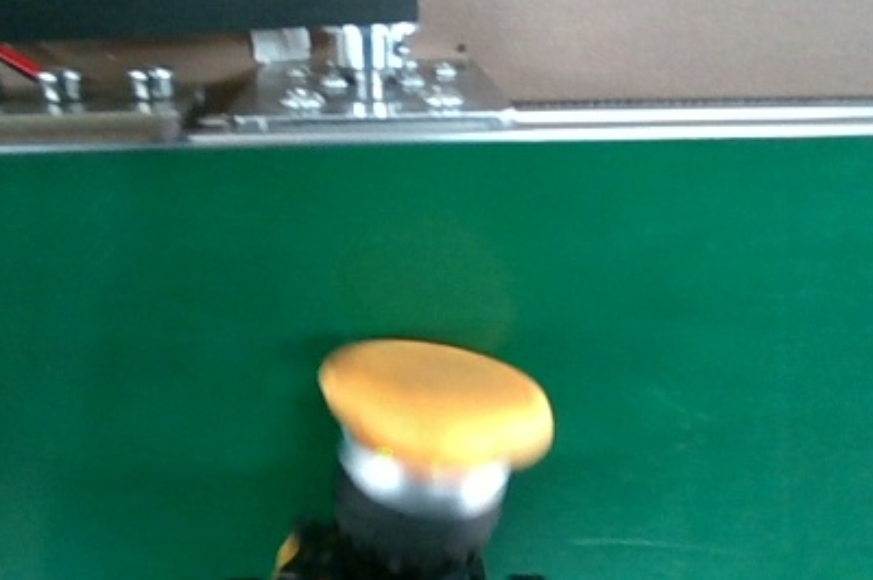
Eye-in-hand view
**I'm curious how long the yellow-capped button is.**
~0.042 m.

